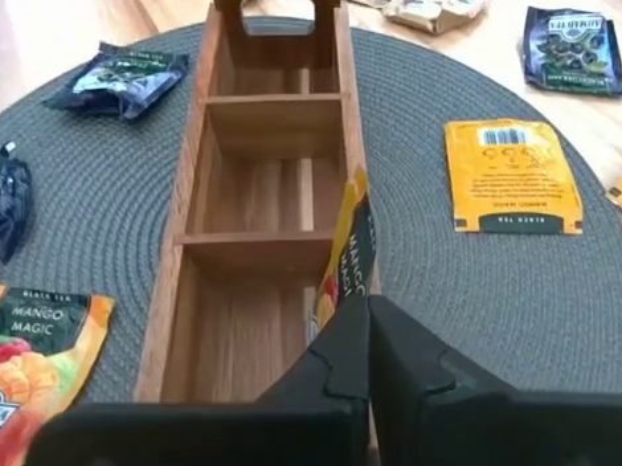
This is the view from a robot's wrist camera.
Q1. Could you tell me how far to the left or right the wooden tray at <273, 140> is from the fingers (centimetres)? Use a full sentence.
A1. To line the gripper up with the wooden tray at <273, 140>, it needs to move 3.7 centimetres to the left.

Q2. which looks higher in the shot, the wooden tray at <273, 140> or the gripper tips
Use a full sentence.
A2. The wooden tray at <273, 140> is higher in the shot.

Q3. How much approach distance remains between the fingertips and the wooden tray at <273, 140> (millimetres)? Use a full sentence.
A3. Along the tool axis, the wooden tray at <273, 140> sits beyond the tool tip by 130 millimetres.

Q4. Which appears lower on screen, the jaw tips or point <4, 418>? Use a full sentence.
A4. Point <4, 418> is lower in the image.

